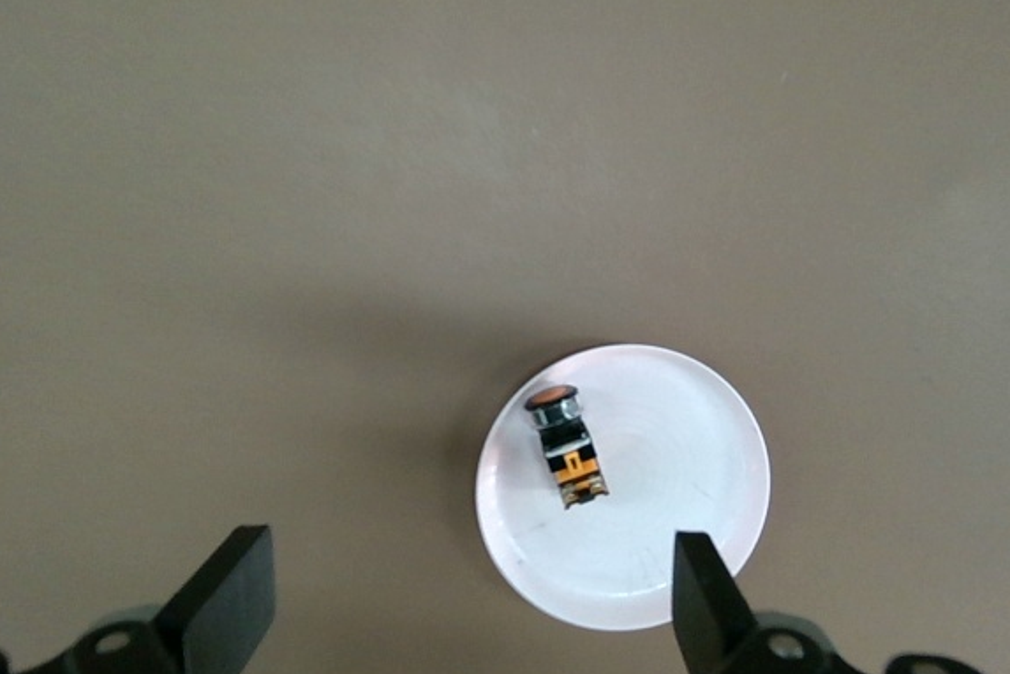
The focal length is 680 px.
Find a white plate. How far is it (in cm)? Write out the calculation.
Location: (679, 438)
Opposite edges: (500, 571), (741, 398)
Size in the image = sqrt((741 - 500)^2 + (571 - 398)^2) = 297 px
True size ≈ 18.7 cm
Depth = focal length * true size / size in the image = 680 * 18.7 / 297 = 42.8 cm
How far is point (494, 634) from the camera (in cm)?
45.0
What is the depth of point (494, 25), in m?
0.412
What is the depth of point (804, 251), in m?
0.438
